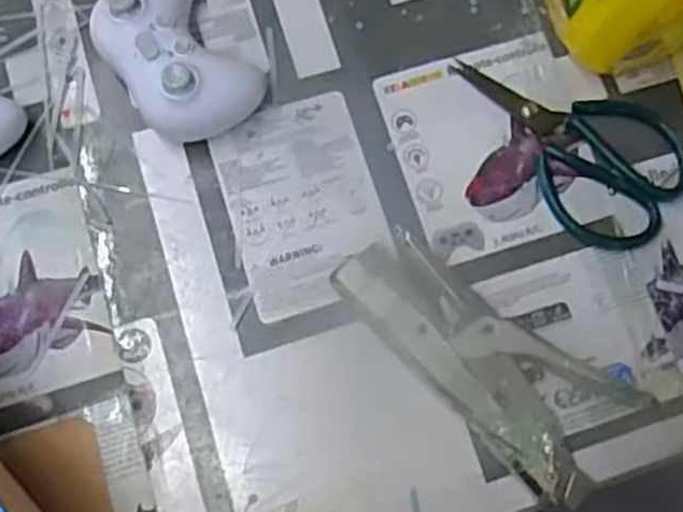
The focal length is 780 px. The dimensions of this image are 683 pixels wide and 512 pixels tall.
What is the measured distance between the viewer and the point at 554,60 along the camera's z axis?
49.7 cm

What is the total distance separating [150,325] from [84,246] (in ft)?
0.207

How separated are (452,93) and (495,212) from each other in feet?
0.275

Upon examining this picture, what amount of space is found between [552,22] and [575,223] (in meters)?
0.133

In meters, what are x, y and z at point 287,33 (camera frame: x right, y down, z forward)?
(-0.035, -0.144, 0.505)

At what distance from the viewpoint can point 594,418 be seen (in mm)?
448

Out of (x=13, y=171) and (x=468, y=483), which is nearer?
(x=468, y=483)

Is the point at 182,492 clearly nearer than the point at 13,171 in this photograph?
Yes

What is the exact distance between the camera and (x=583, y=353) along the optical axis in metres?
0.451

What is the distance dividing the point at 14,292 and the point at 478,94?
1.003 feet

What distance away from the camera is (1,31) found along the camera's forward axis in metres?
0.509

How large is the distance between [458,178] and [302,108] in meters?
0.108

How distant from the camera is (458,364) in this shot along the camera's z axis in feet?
1.393

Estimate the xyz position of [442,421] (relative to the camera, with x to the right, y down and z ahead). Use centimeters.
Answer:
(5.8, 9.4, 44.3)

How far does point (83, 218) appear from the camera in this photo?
1.562 feet

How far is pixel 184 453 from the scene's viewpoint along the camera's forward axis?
44.4 cm

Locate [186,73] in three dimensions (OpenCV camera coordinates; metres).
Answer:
(-0.097, -0.115, 0.493)

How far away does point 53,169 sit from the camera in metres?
0.484

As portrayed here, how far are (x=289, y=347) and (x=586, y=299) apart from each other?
0.584 feet

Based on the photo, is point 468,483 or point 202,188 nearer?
point 468,483

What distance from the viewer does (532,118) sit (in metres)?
0.485
